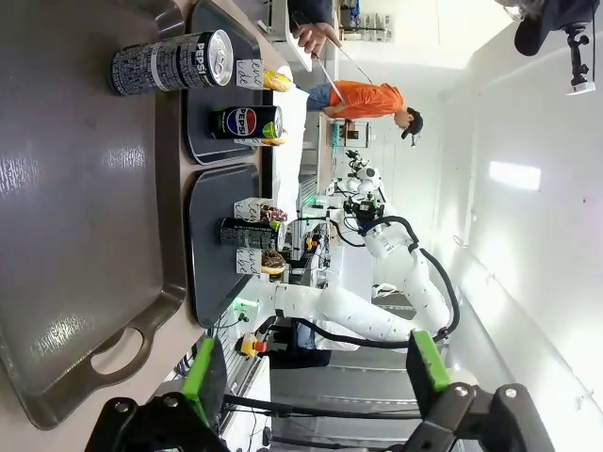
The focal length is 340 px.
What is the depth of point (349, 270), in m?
2.427
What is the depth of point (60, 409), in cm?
21.2
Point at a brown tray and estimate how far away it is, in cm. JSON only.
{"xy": [92, 258], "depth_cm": 28.3}
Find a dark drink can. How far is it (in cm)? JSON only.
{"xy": [239, 233], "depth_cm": 61.3}
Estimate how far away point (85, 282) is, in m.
0.272
